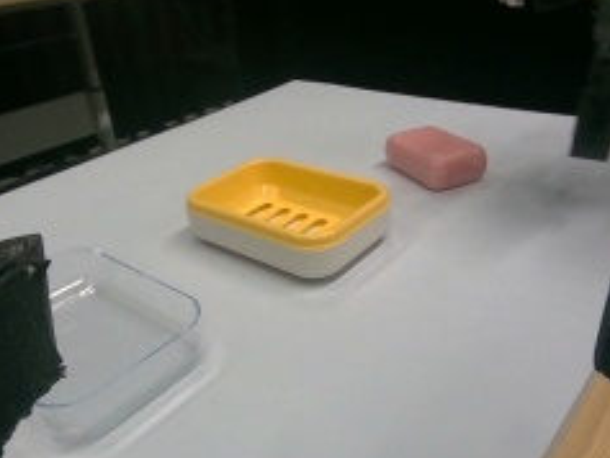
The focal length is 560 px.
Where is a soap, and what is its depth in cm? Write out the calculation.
Position in the image: (433, 155)
Endpoints: (387, 158), (485, 158)
Apparent size = 485 − 387 = 98 px
Physical size ≈ 8.1 cm
Distance = focal length × physical size ÷ apparent size = 560 × 8.1 ÷ 98 = 46.3 cm
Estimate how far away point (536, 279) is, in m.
0.339
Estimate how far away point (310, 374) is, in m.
0.287
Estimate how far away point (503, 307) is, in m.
0.319
